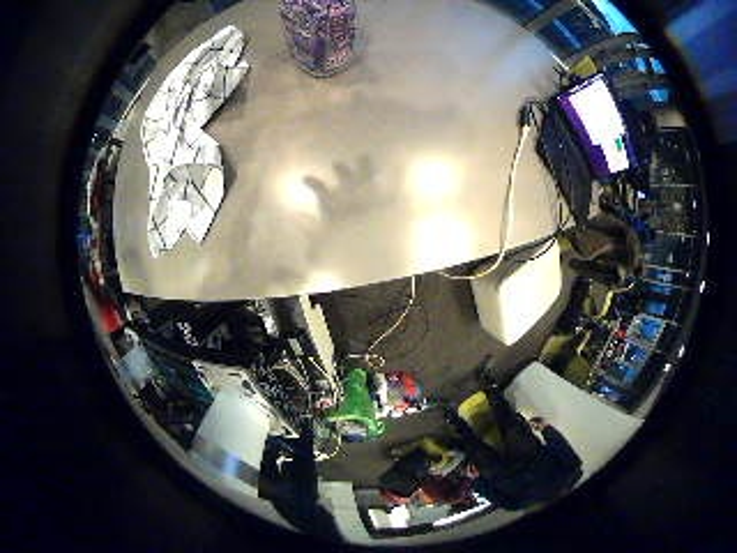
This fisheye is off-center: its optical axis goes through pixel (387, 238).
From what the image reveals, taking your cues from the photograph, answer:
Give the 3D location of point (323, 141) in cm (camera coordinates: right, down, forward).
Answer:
(-9.3, -12.1, 20.9)

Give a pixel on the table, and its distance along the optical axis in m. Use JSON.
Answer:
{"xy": [381, 197], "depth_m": 0.232}

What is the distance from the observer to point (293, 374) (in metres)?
0.466

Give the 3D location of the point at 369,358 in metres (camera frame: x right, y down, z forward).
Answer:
(-0.148, 0.827, 0.961)

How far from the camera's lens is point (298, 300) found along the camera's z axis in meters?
0.517

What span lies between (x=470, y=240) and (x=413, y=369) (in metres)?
1.263

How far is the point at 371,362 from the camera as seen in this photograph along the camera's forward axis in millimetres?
965

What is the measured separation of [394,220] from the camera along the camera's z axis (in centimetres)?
23.7

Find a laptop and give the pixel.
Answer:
(593, 127)

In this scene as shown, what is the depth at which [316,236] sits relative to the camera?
0.706ft

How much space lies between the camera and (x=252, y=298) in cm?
19.8

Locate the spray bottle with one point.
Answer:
[318, 33]

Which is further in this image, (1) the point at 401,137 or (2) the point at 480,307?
(2) the point at 480,307

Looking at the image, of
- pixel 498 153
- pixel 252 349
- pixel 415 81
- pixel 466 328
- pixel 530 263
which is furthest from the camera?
pixel 466 328

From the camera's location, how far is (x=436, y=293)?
1041 mm

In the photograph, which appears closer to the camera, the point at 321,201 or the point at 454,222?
the point at 321,201

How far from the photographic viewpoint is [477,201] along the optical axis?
0.266 meters

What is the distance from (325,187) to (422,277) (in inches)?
35.69

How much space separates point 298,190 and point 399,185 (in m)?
0.137

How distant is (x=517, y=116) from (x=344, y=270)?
47.4 centimetres
